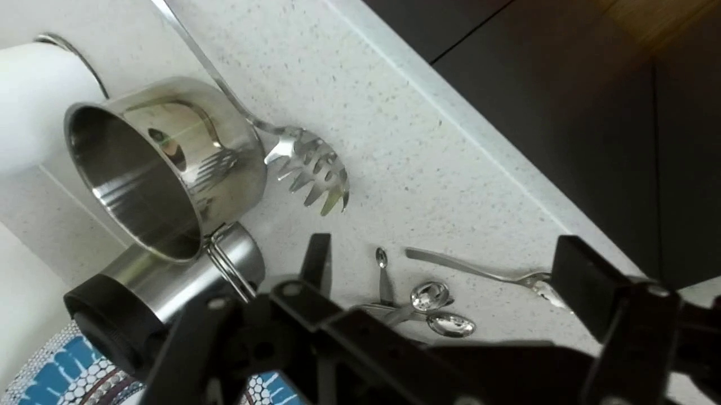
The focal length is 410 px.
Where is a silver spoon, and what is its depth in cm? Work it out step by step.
Location: (452, 325)
Edge pixels: (426, 320), (474, 330)
Apparent size = √((474 - 426)² + (330 - 320)²) = 49 px
Actual size ≈ 4.7 cm
Distance = focal length × actual size / apparent size = 410 × 4.7 / 49 = 39.3 cm
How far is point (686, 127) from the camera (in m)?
0.55
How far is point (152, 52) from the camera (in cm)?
42.4
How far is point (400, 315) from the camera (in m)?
0.42
